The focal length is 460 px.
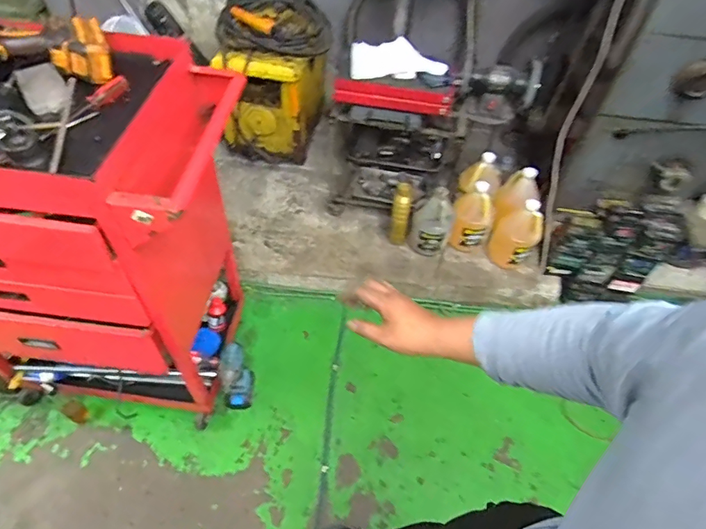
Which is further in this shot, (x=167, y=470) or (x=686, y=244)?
(x=686, y=244)

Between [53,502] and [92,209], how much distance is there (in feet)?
3.37

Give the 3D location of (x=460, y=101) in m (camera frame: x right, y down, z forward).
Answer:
(0.355, -0.540, 1.548)

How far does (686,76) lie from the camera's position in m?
1.27

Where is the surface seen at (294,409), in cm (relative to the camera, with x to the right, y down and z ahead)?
(-18.4, 45.8, 146.6)

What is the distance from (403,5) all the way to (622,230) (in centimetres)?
103.9

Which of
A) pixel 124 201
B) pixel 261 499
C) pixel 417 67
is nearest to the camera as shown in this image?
pixel 124 201

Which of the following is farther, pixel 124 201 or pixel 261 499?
pixel 261 499

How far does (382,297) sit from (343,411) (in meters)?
0.92

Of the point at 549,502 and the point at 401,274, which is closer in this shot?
the point at 549,502

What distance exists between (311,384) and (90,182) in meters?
1.03

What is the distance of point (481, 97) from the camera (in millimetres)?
1545

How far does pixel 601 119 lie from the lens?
1417 mm

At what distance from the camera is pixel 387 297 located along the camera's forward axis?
2.154 ft

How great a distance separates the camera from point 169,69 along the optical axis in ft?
3.12

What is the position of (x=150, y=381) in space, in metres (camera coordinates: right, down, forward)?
(-0.574, 0.330, 1.303)

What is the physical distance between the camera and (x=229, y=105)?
100.7cm

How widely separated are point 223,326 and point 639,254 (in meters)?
1.43

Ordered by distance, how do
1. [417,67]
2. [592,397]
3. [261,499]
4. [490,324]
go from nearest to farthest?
[592,397] → [490,324] → [261,499] → [417,67]

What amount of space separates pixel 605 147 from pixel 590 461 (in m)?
0.97

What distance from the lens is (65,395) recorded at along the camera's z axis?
135.8 centimetres

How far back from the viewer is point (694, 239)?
161.2 centimetres

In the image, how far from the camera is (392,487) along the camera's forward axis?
1.36 m
